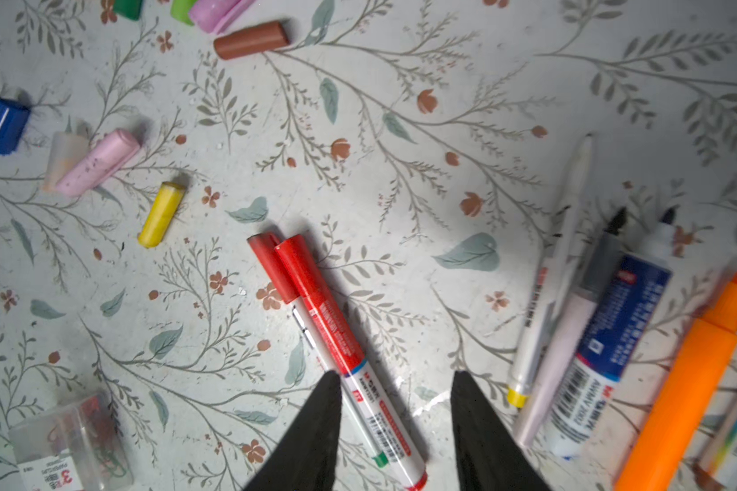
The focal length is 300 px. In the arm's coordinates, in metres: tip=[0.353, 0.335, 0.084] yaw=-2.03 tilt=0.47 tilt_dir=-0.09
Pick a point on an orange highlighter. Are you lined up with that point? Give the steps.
Orange highlighter: at (694, 373)
Where the gripper would land: (419, 310)
Gap right in the picture ≈ 0.125 m
Gap up in the picture ≈ -0.016 m
Picture right, in the arm's axes = (cos(yaw), sin(yaw)) = (cos(-2.03), sin(-2.03)) = (-0.443, -0.896)
Picture up, in the arm's axes = (-sin(yaw), cos(yaw)) = (0.896, -0.443)
Move = gap right × picture right + gap up × picture up = 0.125 × (-0.443, -0.896) + (-0.016) × (0.896, -0.443) = (-0.070, -0.105) m
Target = tip + move = (0.353, 0.335) + (-0.070, -0.105) = (0.283, 0.230) m
Distance to move = √((-0.070)² + (-0.105)²) = 0.126 m
Lined up (within 0.02 m)? 0.126 ≥ 0.02, so no
